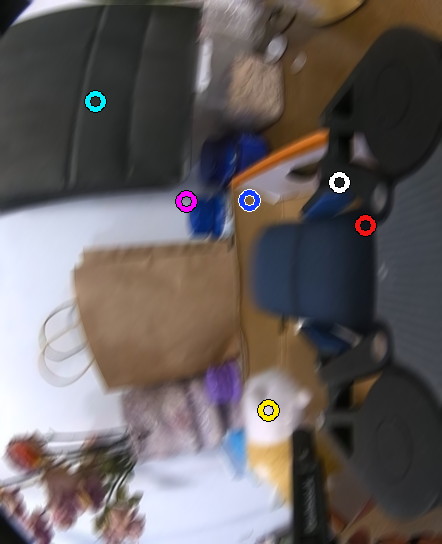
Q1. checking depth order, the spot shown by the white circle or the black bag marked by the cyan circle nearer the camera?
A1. spot shown by the white circle

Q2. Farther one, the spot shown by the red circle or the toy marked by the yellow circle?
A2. toy marked by the yellow circle

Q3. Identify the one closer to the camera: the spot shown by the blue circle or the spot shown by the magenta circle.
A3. spot shown by the blue circle

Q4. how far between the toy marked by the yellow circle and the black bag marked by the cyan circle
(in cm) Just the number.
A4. 32.6

